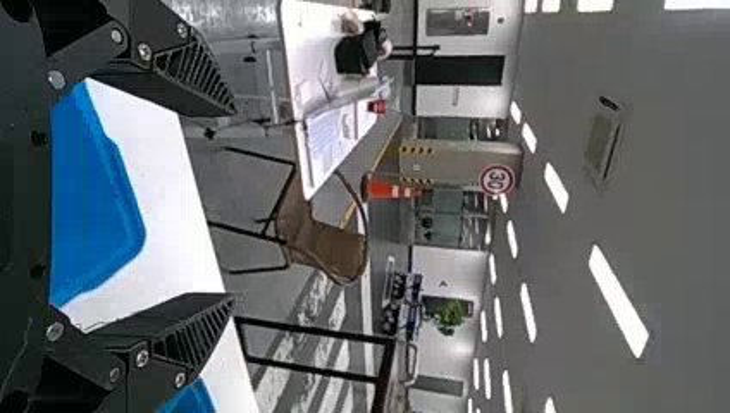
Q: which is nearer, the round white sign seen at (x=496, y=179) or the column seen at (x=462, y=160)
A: The round white sign
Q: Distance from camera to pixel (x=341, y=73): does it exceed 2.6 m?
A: No
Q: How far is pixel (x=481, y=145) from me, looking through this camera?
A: Roughly 8.20 m
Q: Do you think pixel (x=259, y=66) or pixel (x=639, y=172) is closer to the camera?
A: Pixel (x=259, y=66)
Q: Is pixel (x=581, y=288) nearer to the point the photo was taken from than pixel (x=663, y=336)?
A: No
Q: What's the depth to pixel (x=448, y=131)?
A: Roughly 10.11 m
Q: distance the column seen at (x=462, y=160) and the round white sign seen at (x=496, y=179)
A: Roughly 3.34 m
